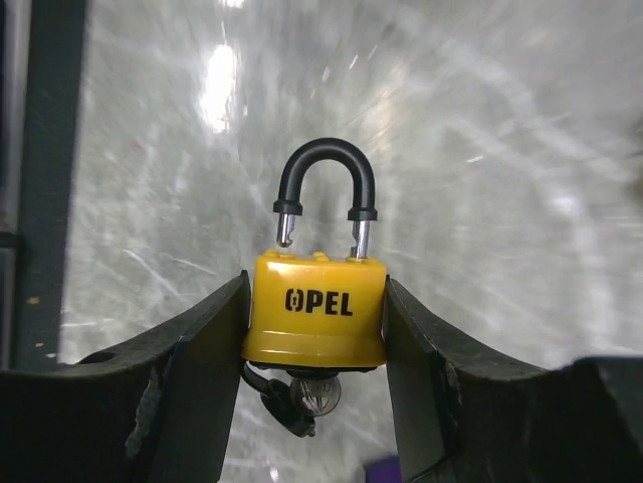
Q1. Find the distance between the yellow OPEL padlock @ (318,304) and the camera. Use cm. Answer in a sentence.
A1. The camera is separated from the yellow OPEL padlock @ (318,304) by 12.7 cm.

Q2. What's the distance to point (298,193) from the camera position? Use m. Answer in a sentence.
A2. Seen from the camera, point (298,193) lies at a depth of 0.141 m.

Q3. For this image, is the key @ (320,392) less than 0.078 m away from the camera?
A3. no

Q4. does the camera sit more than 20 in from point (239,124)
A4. no

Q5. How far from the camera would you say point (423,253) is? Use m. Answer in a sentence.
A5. Point (423,253) sits 0.220 m from the camera.

